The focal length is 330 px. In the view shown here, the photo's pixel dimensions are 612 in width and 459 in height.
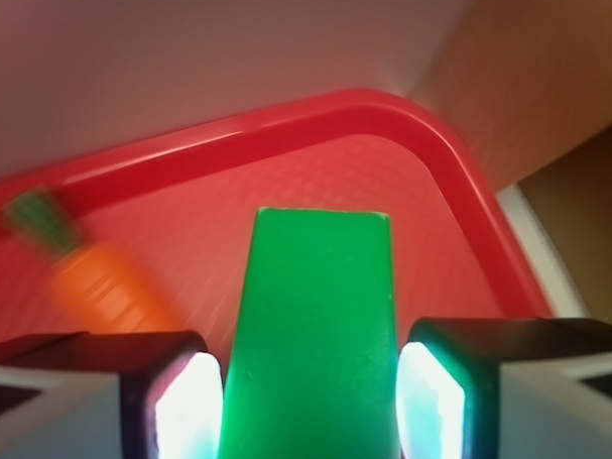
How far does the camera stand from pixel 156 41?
0.10 metres

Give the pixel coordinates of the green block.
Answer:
(316, 329)

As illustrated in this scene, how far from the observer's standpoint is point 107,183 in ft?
0.44

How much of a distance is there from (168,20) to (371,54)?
94mm

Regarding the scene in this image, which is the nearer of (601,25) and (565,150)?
(601,25)

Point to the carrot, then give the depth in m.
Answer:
(103, 279), 0.116 m

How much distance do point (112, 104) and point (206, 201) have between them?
5.5 cm

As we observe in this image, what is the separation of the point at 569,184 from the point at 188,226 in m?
0.20

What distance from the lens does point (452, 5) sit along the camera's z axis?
0.14 metres

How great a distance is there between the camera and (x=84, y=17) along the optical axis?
0.09m

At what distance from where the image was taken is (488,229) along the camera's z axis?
16.6 cm

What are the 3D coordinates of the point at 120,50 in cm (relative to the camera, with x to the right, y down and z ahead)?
(-5.8, -5.7, 9.9)

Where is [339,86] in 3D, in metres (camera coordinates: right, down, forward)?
(0.017, -0.072, 0.166)

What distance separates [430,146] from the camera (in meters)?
0.18

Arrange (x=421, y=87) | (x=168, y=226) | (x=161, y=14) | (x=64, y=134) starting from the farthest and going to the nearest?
(x=421, y=87)
(x=168, y=226)
(x=64, y=134)
(x=161, y=14)

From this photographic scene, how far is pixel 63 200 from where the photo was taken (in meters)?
0.13

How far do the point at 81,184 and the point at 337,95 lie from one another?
0.12m

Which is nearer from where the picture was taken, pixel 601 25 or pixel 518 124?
pixel 601 25

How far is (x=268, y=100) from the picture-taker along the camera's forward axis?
0.502ft
